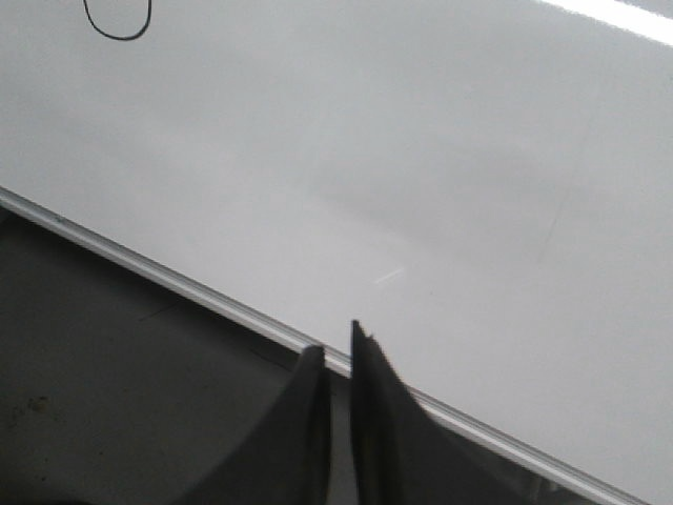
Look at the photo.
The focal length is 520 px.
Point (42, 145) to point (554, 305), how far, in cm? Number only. 40.6
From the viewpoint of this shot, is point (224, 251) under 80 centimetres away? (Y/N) Y
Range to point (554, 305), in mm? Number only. 323
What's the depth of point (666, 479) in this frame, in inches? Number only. 13.4
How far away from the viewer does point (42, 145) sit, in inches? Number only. 16.8
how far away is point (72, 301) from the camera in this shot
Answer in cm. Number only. 115.0
